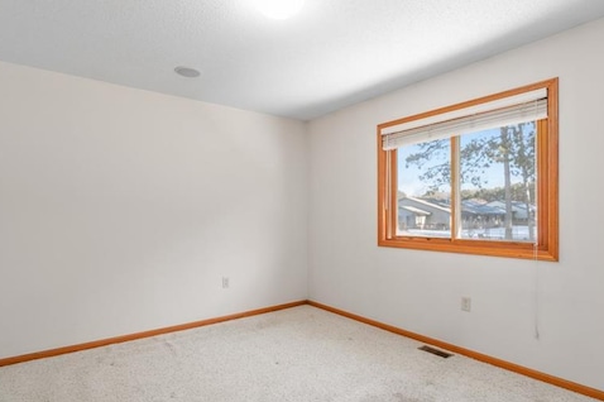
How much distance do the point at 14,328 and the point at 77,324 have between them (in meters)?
0.42

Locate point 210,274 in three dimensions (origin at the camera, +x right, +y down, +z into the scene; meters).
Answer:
(-0.98, 0.79, 3.83)

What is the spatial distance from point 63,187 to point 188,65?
148 centimetres

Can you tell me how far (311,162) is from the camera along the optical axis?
183 inches

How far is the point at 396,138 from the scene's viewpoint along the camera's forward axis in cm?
353

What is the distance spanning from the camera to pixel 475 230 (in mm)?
2986

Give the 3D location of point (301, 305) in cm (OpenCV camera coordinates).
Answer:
(-1, 132, 451)

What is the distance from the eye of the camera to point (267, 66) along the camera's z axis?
2983mm

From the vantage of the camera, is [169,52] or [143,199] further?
[143,199]

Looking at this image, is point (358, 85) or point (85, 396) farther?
point (358, 85)

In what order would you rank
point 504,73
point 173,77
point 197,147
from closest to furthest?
point 504,73
point 173,77
point 197,147

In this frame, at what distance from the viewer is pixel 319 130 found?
452cm

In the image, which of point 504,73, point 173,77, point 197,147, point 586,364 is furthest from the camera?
point 197,147

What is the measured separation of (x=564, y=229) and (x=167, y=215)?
3305 millimetres

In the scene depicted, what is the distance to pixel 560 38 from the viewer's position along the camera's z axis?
95.6 inches

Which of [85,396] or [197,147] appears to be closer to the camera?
[85,396]

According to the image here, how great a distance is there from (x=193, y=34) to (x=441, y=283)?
271 cm

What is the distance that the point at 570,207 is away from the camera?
2335mm

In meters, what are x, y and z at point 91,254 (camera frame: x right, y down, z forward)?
(-1.85, 0.48, 3.18)

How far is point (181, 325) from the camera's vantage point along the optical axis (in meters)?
3.59

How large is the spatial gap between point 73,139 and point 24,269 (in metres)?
1.14

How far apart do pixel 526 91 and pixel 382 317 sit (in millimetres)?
2316

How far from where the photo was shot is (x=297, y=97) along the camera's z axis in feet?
12.3
